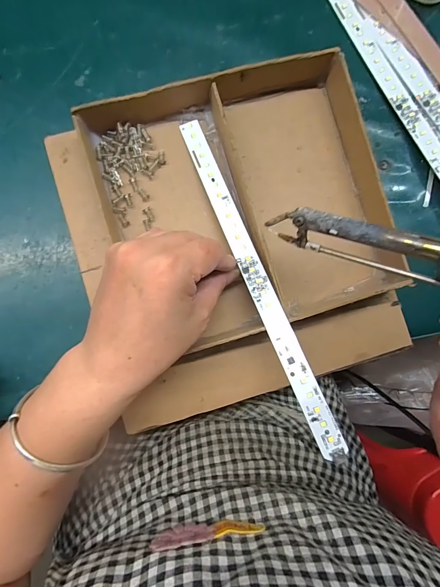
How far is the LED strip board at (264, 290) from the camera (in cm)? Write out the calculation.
Opposite edges: (183, 124), (339, 461)
Actual size ≈ 28.8 cm
Apparent size = √((339 − 183)² + (461 − 124)²) = 371 px
Focal length ≈ 320 px
Depth = focal length × actual size / apparent size = 320 × 28.8 / 371 = 24.8 cm
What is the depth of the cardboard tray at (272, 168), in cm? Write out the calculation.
Opposite edges: (109, 234), (374, 157)
Actual size ≈ 23.0 cm
Apparent size = √((374 − 109)² + (234 − 157)²) = 276 px
Depth = focal length × actual size / apparent size = 320 × 23.0 / 276 = 26.7 cm
